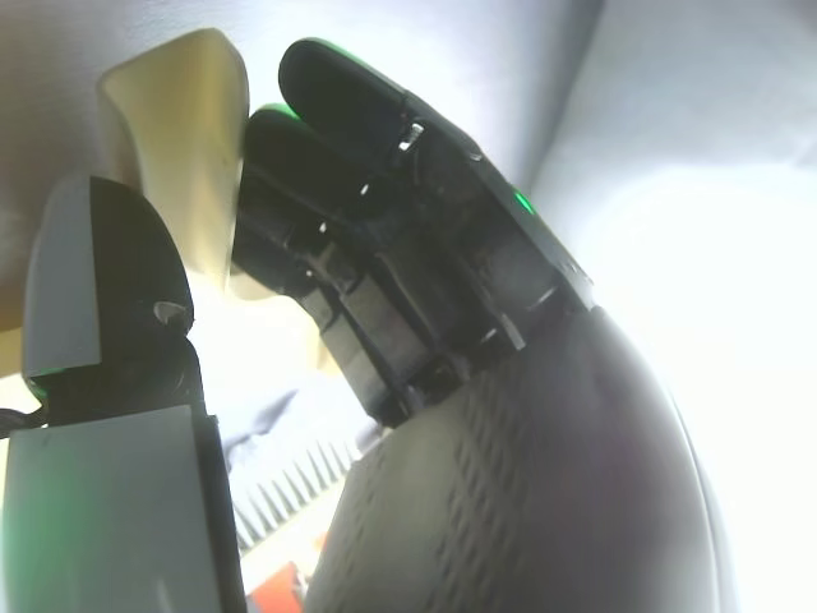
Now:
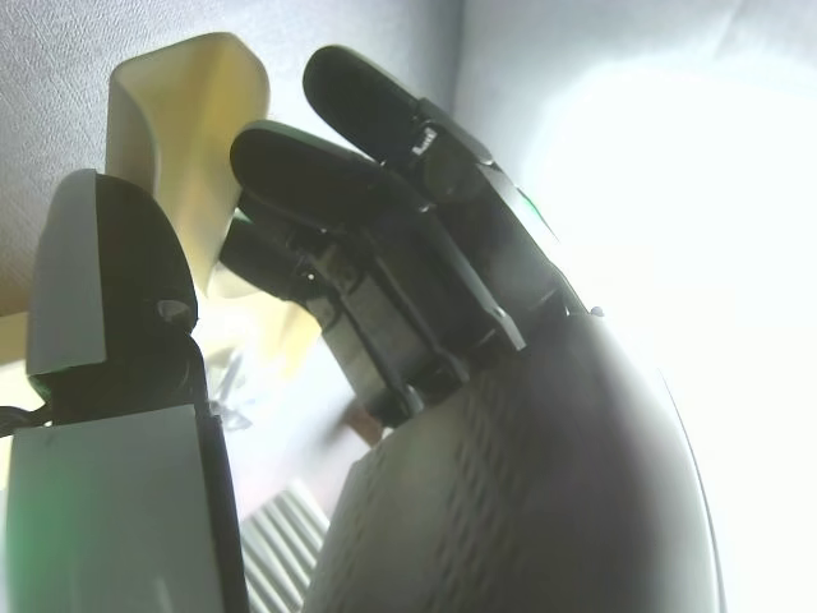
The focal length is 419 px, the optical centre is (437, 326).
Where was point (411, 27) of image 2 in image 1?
[523, 117]
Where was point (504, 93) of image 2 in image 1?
[585, 177]
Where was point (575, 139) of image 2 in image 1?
[640, 226]
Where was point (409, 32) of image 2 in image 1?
[520, 121]
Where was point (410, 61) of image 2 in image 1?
[515, 142]
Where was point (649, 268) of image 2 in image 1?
[686, 343]
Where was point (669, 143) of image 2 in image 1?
[723, 245]
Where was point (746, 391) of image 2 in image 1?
[756, 466]
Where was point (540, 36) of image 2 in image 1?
[627, 140]
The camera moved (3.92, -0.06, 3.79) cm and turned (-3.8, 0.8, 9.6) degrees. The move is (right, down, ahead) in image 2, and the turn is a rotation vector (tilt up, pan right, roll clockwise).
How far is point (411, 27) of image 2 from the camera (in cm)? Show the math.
Match in image 1: (523, 117)
Lens distortion: small
Corrected for the turn = (523, 117) rotated by (3.8, -0.8, -9.6) degrees = (480, 70)
Parallax in x = 480 − 411 = 69 px
Pixels from centre = 480 − 437 = 43 px
Depth = (focal length × move right − pixels from centre × move ahead) / parallax = (419 × 3.92 − 43 × 3.79) / 69 = (1642.48 − 162.97) / 69 = 1479.51 / 69 = 21.4 cm
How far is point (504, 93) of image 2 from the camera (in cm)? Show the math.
Match in image 1: (585, 177)
Lens distortion: small
Corrected for the turn = (585, 177) rotated by (3.8, -0.8, -9.6) degrees = (553, 123)
Parallax in x = 553 − 504 = 49 px
Pixels from centre = 553 − 437 = 116 px
Depth = (focal length × move right − pixels from centre × move ahead) / parallax = (419 × 3.92 − 116 × 3.79) / 49 = (1642.48 − 439.64) / 49 = 1202.84 / 49 = 24.5 cm
